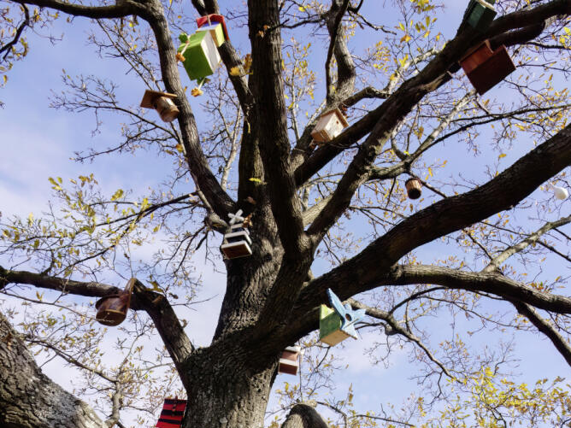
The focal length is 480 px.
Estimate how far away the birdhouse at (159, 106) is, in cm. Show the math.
Edge pixels: (140, 101), (179, 110)
Real size ≈ 36.2 cm
Apparent size = √((179 - 140)² + (110 - 101)²) = 40 px
Distance = focal length × real size / apparent size = 480 × 36.2 / 40 = 434.4 cm
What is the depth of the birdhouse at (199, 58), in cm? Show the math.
Edge pixels: (193, 32), (207, 77)
Real size ≈ 30.9 cm
Apparent size = √((207 - 193)² + (77 - 32)²) = 47 px
Distance = focal length × real size / apparent size = 480 × 30.9 / 47 = 315.6 cm
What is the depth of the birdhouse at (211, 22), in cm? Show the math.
Edge pixels: (210, 13), (218, 46)
Real size ≈ 24.2 cm
Apparent size = √((218 - 210)² + (46 - 13)²) = 34 px
Distance = focal length × real size / apparent size = 480 × 24.2 / 34 = 341.6 cm
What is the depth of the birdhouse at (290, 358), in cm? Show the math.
Edge pixels: (294, 345), (294, 375)
Real size ≈ 25.6 cm
Apparent size = 375 - 345 = 30 px
Distance = focal length × real size / apparent size = 480 × 25.6 / 30 = 409.6 cm
